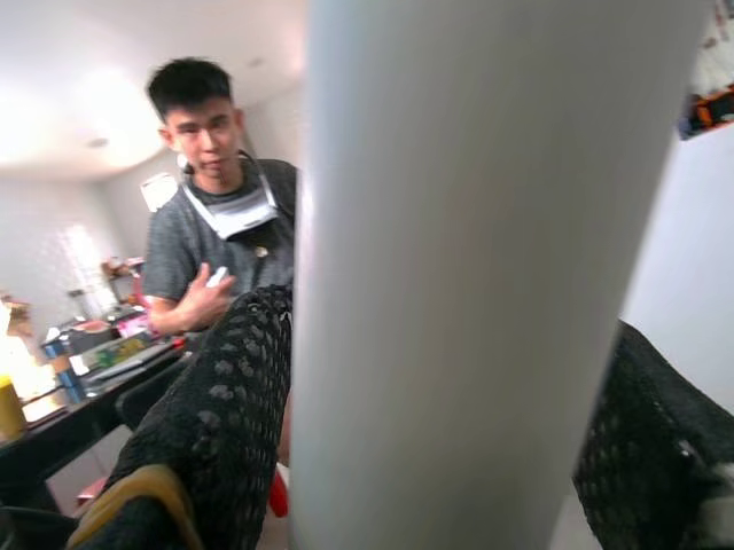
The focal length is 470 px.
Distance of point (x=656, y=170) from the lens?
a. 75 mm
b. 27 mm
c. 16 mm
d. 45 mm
d. 45 mm
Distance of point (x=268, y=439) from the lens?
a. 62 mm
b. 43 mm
a. 62 mm
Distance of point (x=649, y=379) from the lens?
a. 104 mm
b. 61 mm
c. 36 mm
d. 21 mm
b. 61 mm
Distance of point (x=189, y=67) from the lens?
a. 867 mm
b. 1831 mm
a. 867 mm
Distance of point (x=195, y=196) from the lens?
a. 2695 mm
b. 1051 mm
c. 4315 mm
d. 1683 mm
b. 1051 mm
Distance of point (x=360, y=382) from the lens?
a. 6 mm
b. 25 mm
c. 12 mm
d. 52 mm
d. 52 mm
